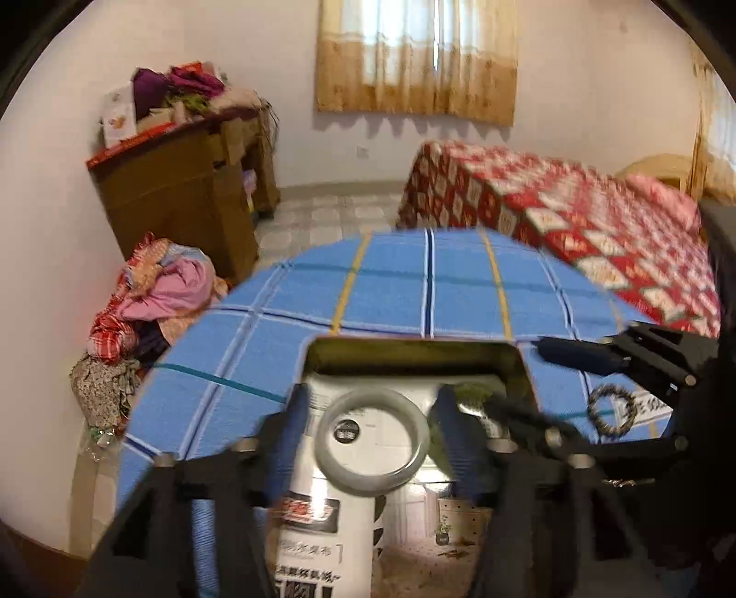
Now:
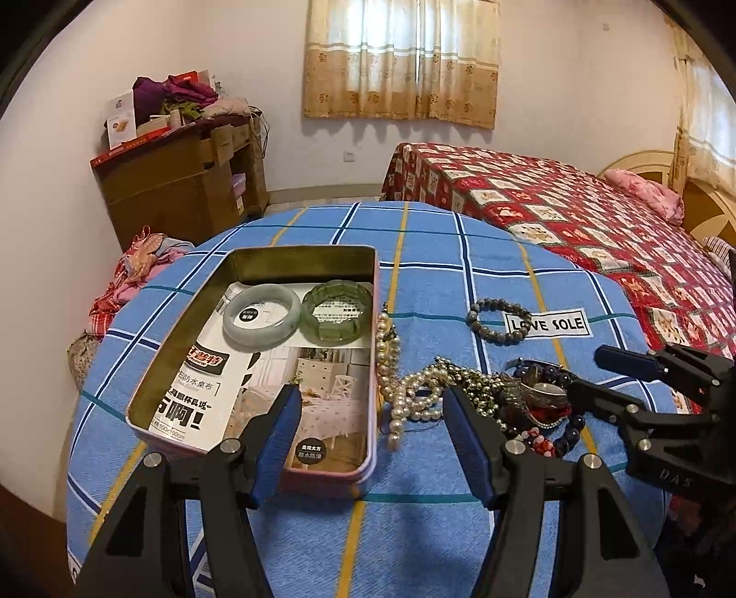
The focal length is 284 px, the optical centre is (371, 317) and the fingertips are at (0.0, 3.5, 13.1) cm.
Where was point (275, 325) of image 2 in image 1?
[406, 463]
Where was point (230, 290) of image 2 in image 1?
[307, 388]
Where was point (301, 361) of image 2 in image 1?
[443, 503]
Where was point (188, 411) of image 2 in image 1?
[310, 588]
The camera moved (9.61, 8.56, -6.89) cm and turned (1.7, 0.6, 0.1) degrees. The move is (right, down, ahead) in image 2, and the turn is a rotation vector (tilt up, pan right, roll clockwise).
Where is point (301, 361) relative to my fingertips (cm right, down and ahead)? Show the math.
Match in image 1: (443, 503)
Lens distortion: too large to triangulate
Depth by eye ≈ 21.0 cm
Right of the camera ≈ -5.3 cm
Down from the camera ≈ 3.4 cm
From the fingertips = (right, down, depth) − fingertips = (-5.3, 3.4, 21.0) − (0.0, 3.5, 13.1) = (-5.3, -0.1, 7.9) cm
Between the fingers? no
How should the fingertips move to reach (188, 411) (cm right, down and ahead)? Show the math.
Match in image 1: (310, 588)
Lens distortion: too large to triangulate
Depth by eye ≈ 16.4 cm
Right of the camera ≈ -13.1 cm
Down from the camera ≈ 6.8 cm
From the fingertips = (right, down, depth) − fingertips = (-13.1, 6.8, 16.4) − (0.0, 3.5, 13.1) = (-13.1, 3.3, 3.3) cm
Between the fingers? no
